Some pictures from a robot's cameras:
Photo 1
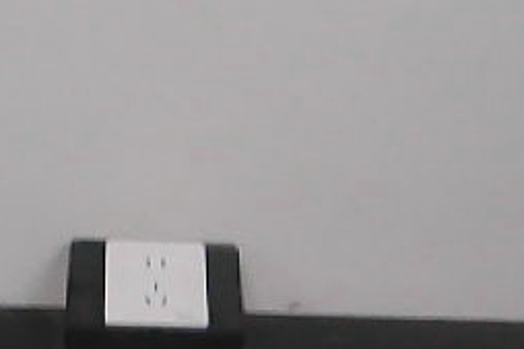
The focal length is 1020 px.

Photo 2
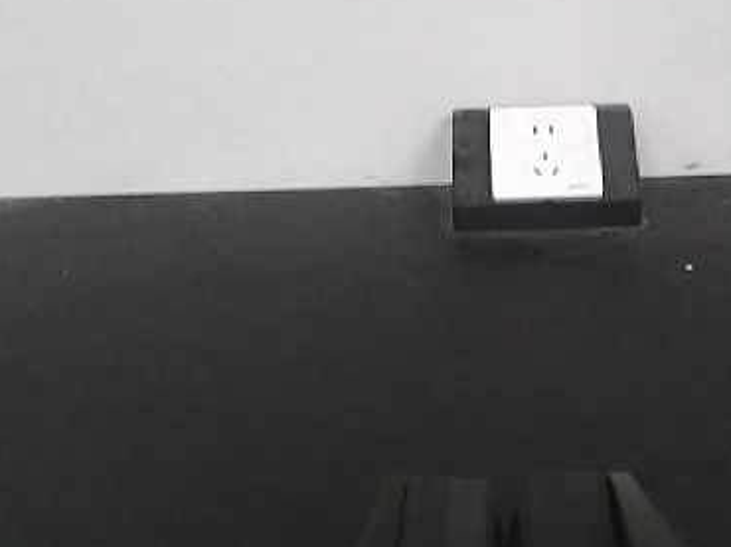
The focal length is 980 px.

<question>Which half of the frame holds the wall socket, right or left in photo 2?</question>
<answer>right</answer>
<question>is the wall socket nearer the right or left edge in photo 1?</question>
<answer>left</answer>
